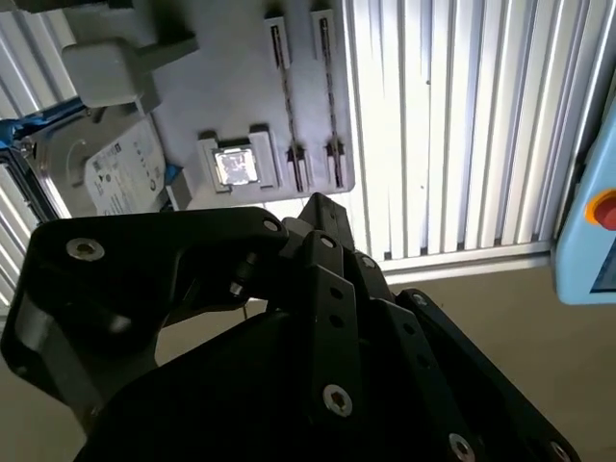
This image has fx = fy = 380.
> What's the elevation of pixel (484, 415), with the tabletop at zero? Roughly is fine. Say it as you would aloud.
Twenty-nine centimetres.
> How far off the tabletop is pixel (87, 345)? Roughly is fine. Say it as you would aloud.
Twenty-nine centimetres.
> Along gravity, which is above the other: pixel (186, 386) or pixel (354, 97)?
Pixel (186, 386).
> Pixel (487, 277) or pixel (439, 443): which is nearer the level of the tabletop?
Pixel (487, 277).
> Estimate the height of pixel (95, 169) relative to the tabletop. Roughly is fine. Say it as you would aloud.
Eleven centimetres.
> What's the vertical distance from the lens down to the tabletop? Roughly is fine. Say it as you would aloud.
Thirty-four centimetres.
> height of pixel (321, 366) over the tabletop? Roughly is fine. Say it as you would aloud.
Twenty-nine centimetres.
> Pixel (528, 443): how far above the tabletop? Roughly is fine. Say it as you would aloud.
Thirty centimetres.
